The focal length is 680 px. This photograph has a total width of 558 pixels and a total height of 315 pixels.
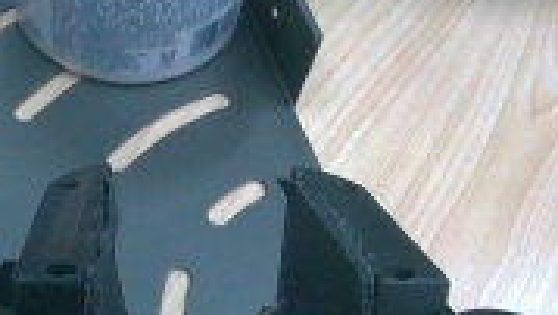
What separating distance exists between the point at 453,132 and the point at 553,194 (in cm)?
4.2

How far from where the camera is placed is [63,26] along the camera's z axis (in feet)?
0.769

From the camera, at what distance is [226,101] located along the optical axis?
10.46 inches

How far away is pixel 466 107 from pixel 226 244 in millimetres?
120

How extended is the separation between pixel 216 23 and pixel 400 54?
0.288ft

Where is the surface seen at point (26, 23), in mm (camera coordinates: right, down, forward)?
(-96, -52, 248)

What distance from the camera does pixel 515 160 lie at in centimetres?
28.3

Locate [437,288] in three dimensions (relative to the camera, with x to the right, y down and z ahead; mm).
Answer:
(17, 15, 80)

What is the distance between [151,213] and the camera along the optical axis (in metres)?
0.229

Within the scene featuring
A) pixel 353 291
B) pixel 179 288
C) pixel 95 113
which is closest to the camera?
pixel 353 291

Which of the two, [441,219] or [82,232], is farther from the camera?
[441,219]

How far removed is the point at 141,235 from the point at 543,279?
0.460 feet

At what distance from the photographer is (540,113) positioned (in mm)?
300

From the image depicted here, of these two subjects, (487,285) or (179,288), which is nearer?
(179,288)

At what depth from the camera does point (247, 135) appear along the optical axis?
25.7 cm

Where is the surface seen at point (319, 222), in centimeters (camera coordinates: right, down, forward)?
(0.5, 0.9, 9.4)

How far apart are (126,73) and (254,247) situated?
0.081 meters

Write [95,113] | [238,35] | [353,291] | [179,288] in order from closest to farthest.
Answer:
1. [353,291]
2. [179,288]
3. [95,113]
4. [238,35]

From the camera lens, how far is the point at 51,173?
0.749ft

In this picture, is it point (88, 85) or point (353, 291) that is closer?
point (353, 291)

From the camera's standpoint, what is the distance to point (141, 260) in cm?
21.9

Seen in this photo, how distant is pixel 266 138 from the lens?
0.259 meters

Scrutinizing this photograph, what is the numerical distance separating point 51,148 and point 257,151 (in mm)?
75
